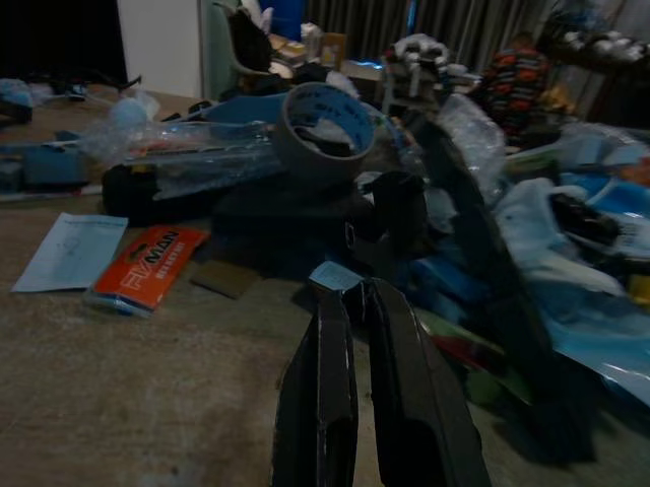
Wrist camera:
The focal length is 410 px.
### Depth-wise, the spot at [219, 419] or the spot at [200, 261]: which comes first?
spot at [219, 419]

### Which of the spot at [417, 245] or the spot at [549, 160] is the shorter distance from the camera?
spot at [417, 245]

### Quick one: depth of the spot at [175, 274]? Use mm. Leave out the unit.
296

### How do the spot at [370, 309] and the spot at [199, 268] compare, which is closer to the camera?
spot at [370, 309]

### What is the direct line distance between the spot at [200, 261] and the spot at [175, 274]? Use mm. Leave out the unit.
23

